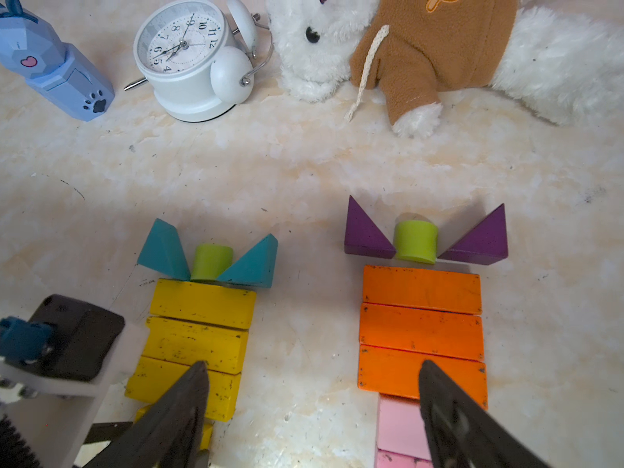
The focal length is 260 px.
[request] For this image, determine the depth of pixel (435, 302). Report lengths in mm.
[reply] 208 millimetres
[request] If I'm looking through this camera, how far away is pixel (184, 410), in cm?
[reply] 8.2 centimetres
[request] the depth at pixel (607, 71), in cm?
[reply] 19.6 centimetres
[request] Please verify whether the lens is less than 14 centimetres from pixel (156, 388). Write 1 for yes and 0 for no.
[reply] 0
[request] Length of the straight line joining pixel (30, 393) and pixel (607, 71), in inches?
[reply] 15.4 inches
